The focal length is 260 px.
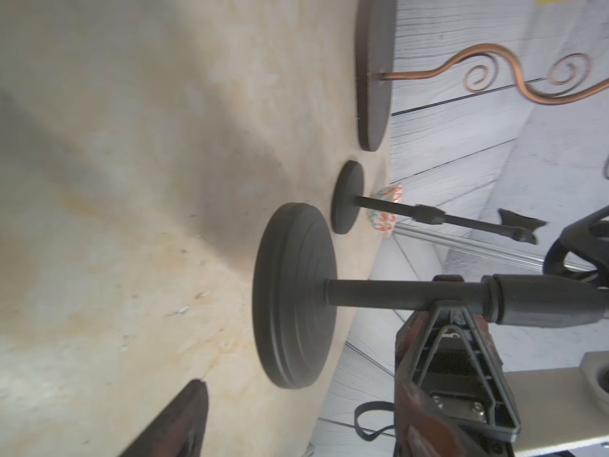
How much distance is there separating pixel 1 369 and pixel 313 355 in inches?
5.91

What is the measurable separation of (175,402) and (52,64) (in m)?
0.128

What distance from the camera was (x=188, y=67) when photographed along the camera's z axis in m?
0.151

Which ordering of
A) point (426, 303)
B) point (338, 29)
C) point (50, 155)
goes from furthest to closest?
1. point (338, 29)
2. point (426, 303)
3. point (50, 155)

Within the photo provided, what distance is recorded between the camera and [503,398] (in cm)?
13.7

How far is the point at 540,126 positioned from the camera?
526mm

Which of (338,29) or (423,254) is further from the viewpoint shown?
(423,254)

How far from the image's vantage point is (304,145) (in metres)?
0.287

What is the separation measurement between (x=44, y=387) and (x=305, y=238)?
151mm

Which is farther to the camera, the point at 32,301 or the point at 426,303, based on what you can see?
the point at 426,303

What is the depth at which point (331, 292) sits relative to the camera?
0.563 feet

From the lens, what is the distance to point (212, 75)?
0.166 m

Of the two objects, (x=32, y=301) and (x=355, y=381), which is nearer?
(x=32, y=301)

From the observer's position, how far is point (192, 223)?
0.574 feet

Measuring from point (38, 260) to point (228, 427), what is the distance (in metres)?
0.262

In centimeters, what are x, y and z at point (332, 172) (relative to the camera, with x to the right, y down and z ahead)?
(4.0, -7.4, 37.3)

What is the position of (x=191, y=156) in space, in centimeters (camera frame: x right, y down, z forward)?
(-7.3, -4.3, 16.4)

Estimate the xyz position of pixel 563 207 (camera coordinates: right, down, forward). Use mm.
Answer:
(615, -46, 639)

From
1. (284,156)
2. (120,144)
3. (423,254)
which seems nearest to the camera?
(120,144)

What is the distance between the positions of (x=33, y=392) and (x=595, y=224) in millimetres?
315

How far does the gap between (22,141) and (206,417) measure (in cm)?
12.0

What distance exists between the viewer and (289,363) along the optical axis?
138 mm

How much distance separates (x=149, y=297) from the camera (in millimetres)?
157
